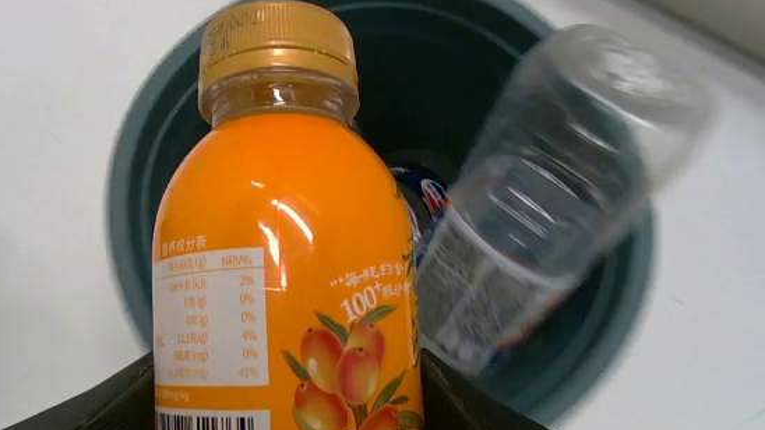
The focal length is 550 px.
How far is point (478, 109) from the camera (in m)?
0.29
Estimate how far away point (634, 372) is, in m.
0.46
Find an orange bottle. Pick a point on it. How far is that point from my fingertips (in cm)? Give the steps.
Where the fingertips would meet: pixel (295, 358), depth ≈ 14.9 cm
Orange bottle: pixel (288, 376), depth ≈ 10.1 cm
Forward = object depth - fingertip depth = 10.1 - 14.9 = -4.8 cm
Right of the fingertips ≈ 0.1 cm
Down from the fingertips ≈ -0.2 cm
Distance = sqrt(forward^2 + right^2 + down^2) = sqrt((-4.8)^2 + 0.1^2 + (-0.2)^2) = 4.8 cm
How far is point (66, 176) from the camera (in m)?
0.50
